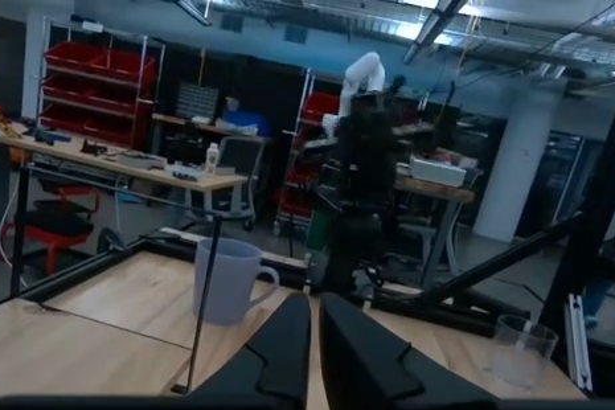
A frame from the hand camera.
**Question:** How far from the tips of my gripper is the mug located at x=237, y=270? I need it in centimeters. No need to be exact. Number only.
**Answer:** 44

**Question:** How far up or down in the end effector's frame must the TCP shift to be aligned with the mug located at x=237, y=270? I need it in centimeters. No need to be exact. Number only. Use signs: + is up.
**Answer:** -16

